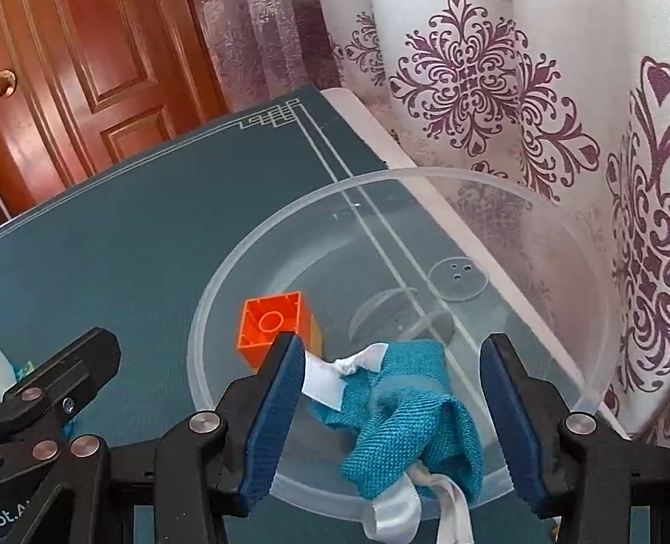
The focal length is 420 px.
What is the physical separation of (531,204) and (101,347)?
0.237 metres

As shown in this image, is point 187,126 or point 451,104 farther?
point 187,126

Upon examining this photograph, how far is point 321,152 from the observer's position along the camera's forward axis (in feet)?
1.324

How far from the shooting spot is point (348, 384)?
17.2 cm

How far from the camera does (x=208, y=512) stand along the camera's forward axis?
60 mm

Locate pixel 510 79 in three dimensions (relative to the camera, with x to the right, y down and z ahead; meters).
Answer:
(0.143, -0.158, 0.300)

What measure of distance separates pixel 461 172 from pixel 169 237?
0.258 metres

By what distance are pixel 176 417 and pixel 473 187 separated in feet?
0.782

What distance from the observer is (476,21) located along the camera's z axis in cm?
27.2

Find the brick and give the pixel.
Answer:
(273,326)

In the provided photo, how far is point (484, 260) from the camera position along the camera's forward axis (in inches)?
9.98

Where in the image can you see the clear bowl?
(526,206)

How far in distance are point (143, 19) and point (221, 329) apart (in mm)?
932

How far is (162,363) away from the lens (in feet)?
0.853

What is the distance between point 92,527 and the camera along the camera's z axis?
53 millimetres

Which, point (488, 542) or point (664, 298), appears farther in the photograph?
point (488, 542)

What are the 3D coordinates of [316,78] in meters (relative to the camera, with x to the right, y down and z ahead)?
(-0.032, -0.271, 0.551)

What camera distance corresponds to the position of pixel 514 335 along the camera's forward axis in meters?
0.210

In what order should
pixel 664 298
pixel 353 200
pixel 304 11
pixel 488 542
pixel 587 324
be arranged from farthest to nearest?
pixel 304 11 → pixel 353 200 → pixel 587 324 → pixel 488 542 → pixel 664 298
